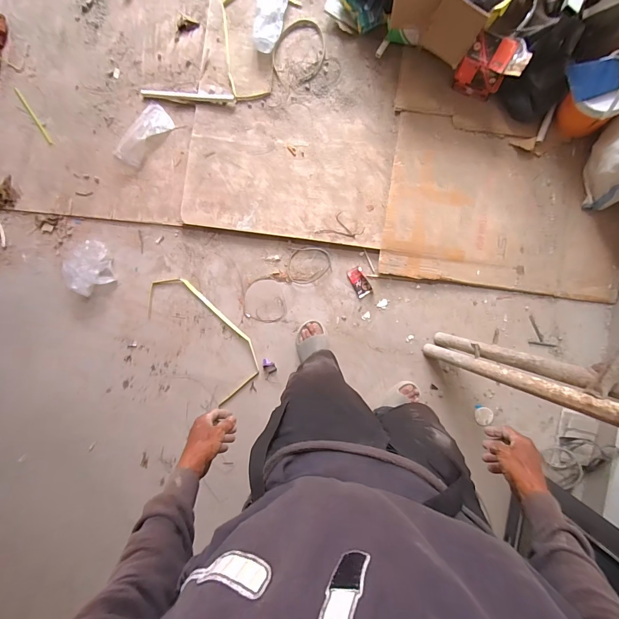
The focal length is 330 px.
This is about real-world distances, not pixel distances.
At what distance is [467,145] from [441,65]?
268 mm

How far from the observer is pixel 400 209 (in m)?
1.118

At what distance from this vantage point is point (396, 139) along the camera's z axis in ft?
3.714

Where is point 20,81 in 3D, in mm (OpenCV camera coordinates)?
(-1054, -831, 1202)

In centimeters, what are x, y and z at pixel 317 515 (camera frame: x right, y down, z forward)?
(0.6, 15.0, 24.0)

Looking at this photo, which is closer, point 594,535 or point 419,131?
point 594,535

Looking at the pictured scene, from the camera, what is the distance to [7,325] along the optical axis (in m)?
1.324

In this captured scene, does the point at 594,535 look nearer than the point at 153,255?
Yes

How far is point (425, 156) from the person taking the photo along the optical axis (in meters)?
1.126

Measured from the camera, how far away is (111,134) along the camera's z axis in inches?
47.48

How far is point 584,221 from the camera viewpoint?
1.089m

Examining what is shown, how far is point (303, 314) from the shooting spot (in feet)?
3.918

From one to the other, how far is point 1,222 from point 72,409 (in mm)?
755

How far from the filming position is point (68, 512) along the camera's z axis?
4.345 ft

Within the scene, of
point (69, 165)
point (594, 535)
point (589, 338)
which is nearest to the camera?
point (594, 535)

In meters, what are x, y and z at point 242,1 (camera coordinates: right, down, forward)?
(-0.228, -1.055, 1.130)

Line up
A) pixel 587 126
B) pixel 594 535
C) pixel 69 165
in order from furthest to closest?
pixel 69 165, pixel 587 126, pixel 594 535

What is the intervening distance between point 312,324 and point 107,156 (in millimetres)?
979

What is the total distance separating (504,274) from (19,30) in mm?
1927

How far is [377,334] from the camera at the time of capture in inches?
46.34

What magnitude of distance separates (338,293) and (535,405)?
76.5 centimetres

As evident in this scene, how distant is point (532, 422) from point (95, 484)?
1632 millimetres
